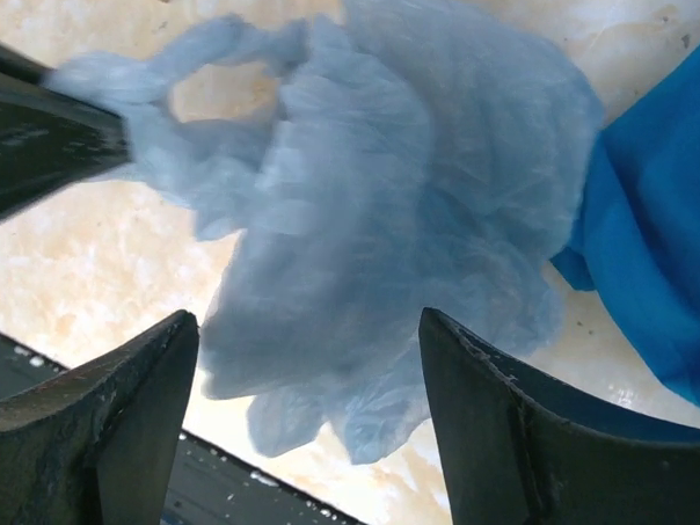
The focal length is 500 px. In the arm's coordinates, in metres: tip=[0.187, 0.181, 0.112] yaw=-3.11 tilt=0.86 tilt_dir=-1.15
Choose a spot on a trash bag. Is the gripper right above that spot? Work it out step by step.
Trash bag: at (394, 183)
Going straight down, the gripper lands at: (308, 319)
Offset right in the image ≈ 0.027 m
Offset up in the image ≈ 0.039 m
Image right, in the arm's axes = (cos(yaw), sin(yaw)) = (cos(-3.11), sin(-3.11)) = (-1.000, -0.032)
Image up, in the arm's axes = (-sin(yaw), cos(yaw)) = (0.032, -1.000)
Move = offset right · image right + offset up · image up = 0.027 · (-1.000, -0.032) + 0.039 · (0.032, -1.000) = (-0.026, -0.040) m
Goal = tip + move = (0.187, 0.181) + (-0.026, -0.040) = (0.161, 0.141) m
Distance to move = √((-0.026)² + (-0.040)²) = 0.048 m
Lined up (within 0.02 m)? 0.048 ≥ 0.02, so no
